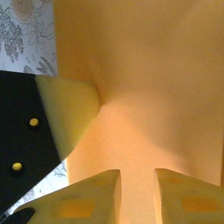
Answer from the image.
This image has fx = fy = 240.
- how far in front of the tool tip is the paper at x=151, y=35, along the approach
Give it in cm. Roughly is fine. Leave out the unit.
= 3
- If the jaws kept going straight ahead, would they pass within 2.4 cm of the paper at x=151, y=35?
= no
